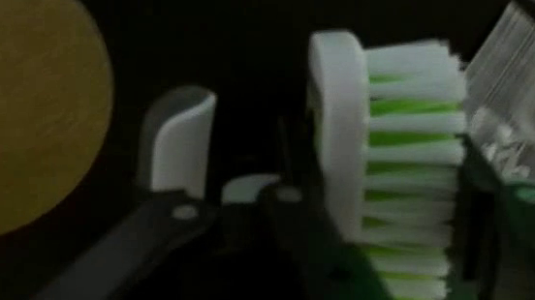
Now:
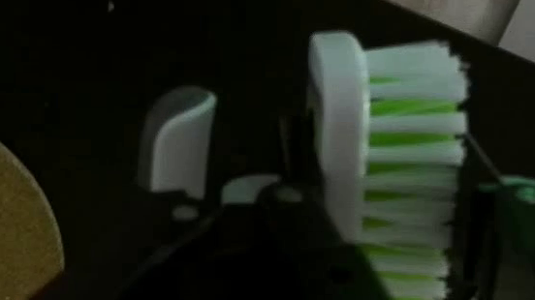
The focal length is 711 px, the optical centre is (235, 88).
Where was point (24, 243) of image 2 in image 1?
[86, 73]
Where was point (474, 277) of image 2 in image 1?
on the gripper
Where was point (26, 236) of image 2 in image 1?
[87, 68]
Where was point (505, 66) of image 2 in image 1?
out of view
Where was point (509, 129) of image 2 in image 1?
[442, 6]
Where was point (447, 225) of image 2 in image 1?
on the gripper
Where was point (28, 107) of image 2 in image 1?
out of view
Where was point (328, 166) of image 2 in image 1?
on the gripper
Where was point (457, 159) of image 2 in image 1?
on the gripper
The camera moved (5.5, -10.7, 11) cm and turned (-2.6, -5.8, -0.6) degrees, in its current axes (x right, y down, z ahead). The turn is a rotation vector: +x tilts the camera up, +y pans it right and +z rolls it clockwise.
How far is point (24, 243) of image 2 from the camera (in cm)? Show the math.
Same point in image 1: (86, 73)
Lens distortion: small
With the camera's turn undone = (86, 73) rotated by (2.6, 5.8, 0.6) degrees = (160, 40)
Shift in y = 40 - 243 = -203 px
Pixels from centre = 40 - 88 = -48 px
Depth = (focal length * move down - pixels from centre * move ahead) / shift = (711 * (-10.7) - (-48) * 11) / (-203) = (-7607.7 - (-528)) / (-203) = -7079.7 / (-203) = 34.9 cm
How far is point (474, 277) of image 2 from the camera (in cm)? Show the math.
Same point in image 1: it moves with the camera, so can't triangulate
Depth by eye ≈ 13.7 cm
